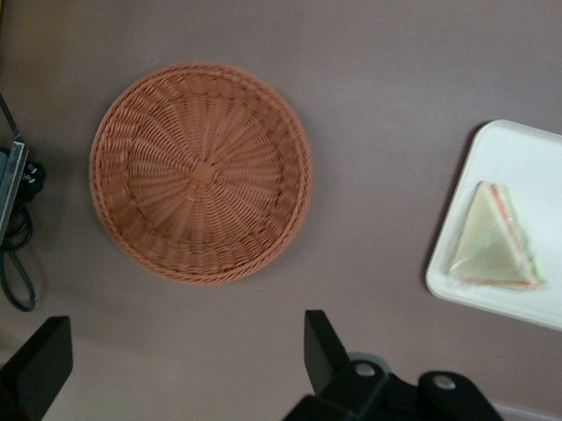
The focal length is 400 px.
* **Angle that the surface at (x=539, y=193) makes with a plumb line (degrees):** 90
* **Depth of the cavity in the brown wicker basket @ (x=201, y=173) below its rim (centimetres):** 4.3
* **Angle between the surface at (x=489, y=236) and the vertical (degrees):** 89
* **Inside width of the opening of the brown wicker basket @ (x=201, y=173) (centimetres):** 27.5
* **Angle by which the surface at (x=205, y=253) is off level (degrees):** 38
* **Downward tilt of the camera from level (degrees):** 77
